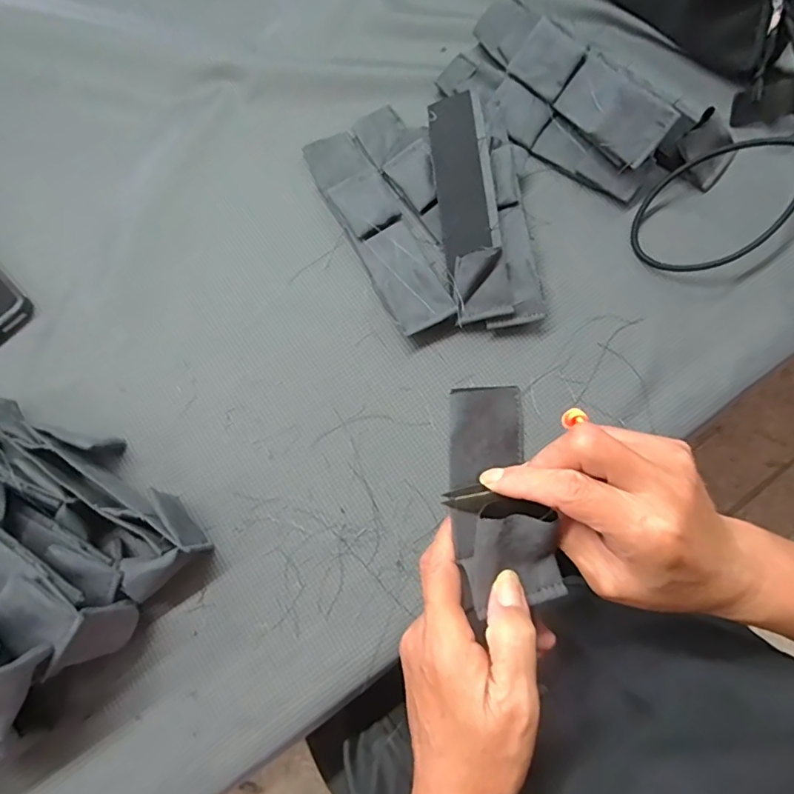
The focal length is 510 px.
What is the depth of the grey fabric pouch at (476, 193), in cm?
41.3
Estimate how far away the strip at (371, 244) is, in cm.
42.2
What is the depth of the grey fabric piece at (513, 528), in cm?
24.4
